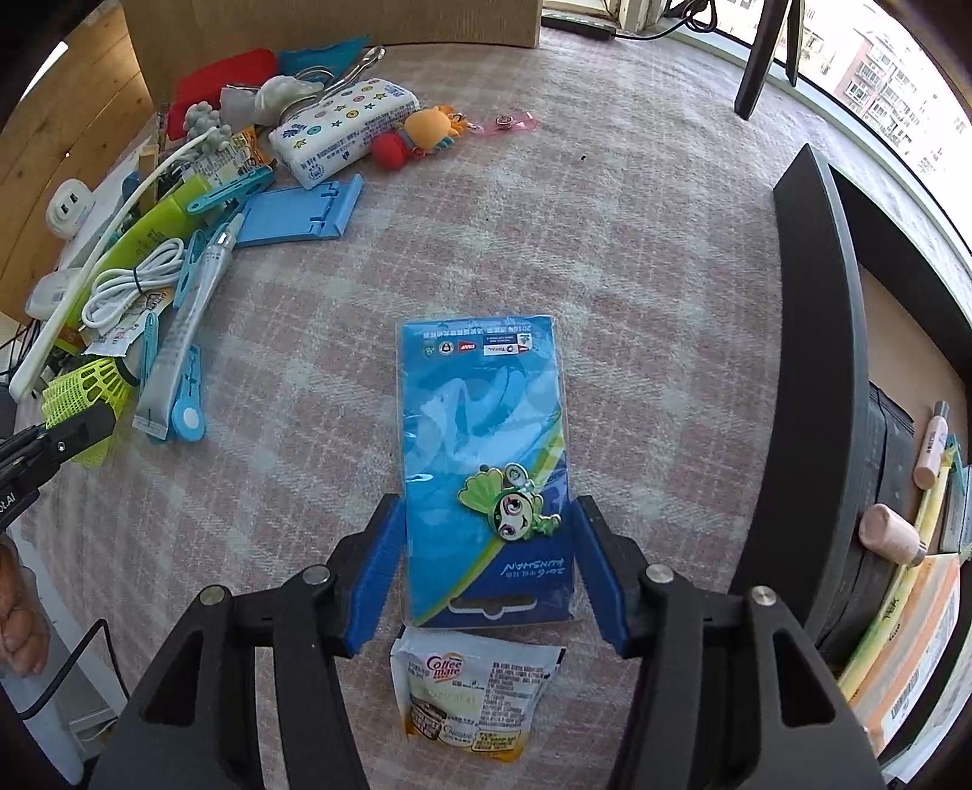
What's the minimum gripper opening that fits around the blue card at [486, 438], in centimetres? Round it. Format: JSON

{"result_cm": 5}

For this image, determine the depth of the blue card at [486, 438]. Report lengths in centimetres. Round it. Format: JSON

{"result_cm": 12}

